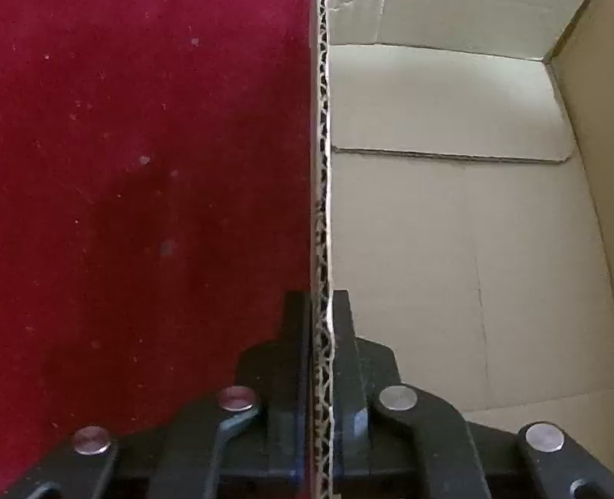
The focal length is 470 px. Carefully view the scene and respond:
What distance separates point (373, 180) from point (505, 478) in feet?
0.382

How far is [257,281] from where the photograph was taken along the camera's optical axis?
15.3 cm

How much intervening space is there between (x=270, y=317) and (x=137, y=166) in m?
0.074

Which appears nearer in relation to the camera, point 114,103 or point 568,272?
point 568,272

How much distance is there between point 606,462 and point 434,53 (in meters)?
0.175

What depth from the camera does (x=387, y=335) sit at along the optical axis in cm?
14.6

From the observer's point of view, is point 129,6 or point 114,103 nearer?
point 114,103

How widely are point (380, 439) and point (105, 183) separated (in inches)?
5.34

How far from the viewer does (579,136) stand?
6.66 inches

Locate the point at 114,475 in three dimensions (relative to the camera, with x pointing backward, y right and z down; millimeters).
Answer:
(-64, -30, 36)

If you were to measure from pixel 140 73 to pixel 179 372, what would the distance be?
0.403 feet

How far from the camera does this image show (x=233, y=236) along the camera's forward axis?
15.8 centimetres

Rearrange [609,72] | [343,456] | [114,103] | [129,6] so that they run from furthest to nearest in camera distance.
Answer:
1. [129,6]
2. [114,103]
3. [609,72]
4. [343,456]

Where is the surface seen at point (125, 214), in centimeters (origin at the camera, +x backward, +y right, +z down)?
(-15.9, -6.4, -1.1)

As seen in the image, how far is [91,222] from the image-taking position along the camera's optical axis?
157 millimetres

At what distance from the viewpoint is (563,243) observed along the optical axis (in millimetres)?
157

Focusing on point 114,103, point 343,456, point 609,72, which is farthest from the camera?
point 114,103

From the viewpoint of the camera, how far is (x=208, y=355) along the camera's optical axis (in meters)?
0.144

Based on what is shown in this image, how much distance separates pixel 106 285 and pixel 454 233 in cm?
12.0

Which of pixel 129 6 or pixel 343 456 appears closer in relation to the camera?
pixel 343 456

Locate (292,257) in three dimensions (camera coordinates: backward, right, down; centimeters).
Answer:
(-15.6, -0.5, 0.3)

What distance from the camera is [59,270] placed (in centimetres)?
15.0

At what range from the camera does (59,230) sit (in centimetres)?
15.5
